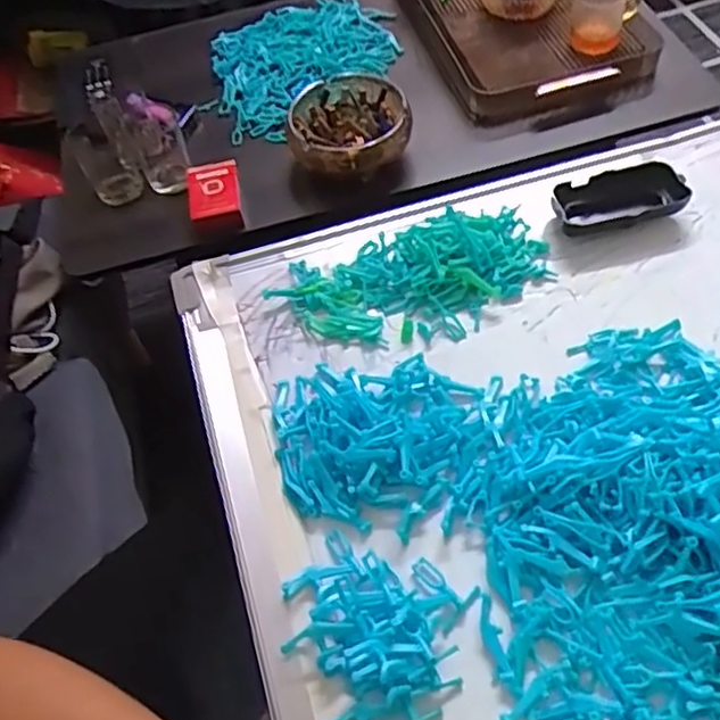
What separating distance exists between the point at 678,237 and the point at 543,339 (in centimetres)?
15.6

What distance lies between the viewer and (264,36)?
1.026m

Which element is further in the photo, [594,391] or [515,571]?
[594,391]

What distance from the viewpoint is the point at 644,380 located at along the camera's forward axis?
51.9 centimetres

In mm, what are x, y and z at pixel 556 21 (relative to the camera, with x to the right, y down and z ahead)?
(250, -431, 914)

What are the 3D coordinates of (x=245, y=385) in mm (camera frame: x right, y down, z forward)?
(-86, 19, 540)

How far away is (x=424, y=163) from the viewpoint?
0.839 metres

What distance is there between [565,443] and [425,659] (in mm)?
170

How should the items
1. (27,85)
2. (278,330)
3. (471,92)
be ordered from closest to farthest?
1. (278,330)
2. (471,92)
3. (27,85)

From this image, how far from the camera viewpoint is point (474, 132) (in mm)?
865

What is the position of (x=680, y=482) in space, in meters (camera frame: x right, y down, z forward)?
(0.201, 0.077, 0.448)

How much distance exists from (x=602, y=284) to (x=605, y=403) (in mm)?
115

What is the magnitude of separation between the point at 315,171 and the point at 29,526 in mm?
474

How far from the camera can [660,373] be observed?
0.520 metres

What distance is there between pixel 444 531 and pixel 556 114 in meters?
0.614

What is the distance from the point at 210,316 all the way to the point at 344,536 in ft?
0.681

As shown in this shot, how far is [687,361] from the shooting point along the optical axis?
51.4 cm

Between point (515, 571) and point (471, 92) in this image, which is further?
point (471, 92)

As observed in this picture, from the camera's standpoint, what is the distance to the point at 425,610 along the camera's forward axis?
16.97 inches

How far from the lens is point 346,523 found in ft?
1.556

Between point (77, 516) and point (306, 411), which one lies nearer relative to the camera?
point (306, 411)

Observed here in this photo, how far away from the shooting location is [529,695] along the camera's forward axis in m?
0.406

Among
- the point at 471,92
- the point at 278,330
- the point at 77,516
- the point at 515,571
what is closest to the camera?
the point at 515,571
